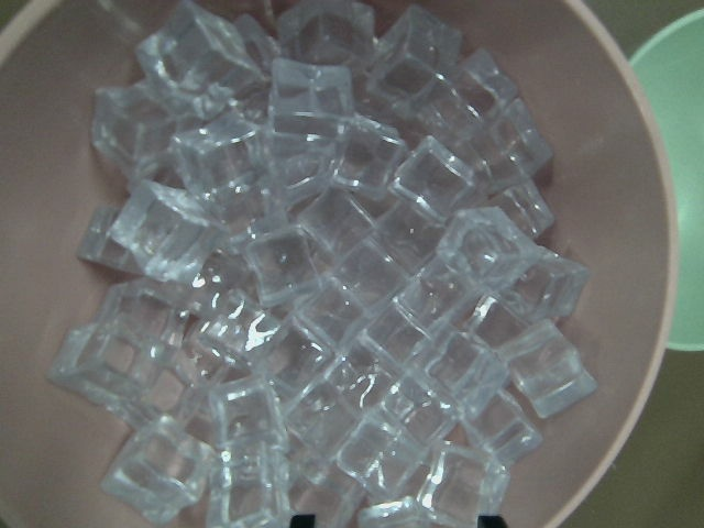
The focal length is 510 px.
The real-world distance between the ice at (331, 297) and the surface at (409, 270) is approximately 2.9 centimetres.
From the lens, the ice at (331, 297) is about 17.7 centimetres away.
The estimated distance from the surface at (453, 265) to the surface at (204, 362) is 9.2 centimetres.
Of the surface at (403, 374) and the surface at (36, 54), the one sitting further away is the surface at (403, 374).
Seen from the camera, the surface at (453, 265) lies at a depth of 17.9 centimetres.
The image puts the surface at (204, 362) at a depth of 17.1 centimetres.
